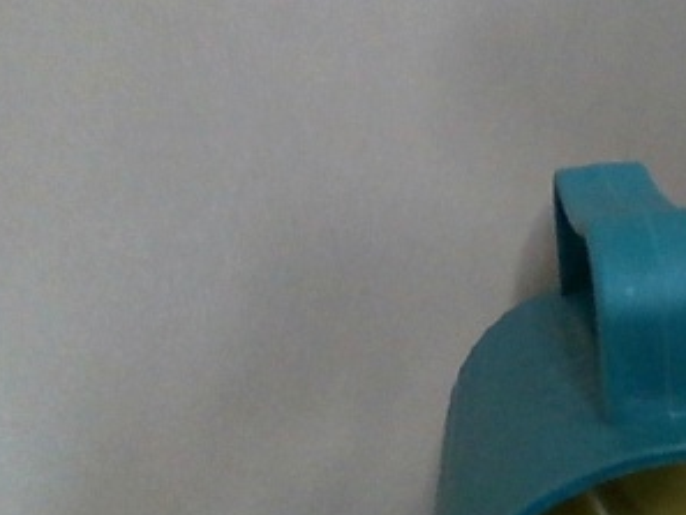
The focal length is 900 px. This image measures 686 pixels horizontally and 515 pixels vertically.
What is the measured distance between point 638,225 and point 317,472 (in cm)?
16.9

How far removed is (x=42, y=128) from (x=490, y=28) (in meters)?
0.118

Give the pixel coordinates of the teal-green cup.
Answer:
[677, 467]

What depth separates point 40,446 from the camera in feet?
0.894

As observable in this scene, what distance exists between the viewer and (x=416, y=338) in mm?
250

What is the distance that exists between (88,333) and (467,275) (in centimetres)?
10.6

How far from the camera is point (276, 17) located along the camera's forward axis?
230 mm

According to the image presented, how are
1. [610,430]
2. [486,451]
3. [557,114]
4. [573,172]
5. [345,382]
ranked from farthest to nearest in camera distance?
[345,382], [557,114], [573,172], [486,451], [610,430]

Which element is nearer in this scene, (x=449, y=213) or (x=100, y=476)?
(x=449, y=213)

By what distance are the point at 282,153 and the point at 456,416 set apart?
9.3 centimetres

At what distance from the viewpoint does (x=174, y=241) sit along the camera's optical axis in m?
0.250

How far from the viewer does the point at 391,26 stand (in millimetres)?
227

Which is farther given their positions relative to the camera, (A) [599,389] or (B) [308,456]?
(B) [308,456]

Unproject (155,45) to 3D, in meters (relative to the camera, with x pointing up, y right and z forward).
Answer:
(0.054, -0.046, 0.236)

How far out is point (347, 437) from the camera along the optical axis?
0.261m

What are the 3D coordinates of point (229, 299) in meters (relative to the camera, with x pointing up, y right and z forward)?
(-0.011, -0.030, 0.253)

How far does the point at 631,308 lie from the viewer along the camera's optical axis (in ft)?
0.368

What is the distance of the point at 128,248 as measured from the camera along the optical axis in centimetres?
25.2
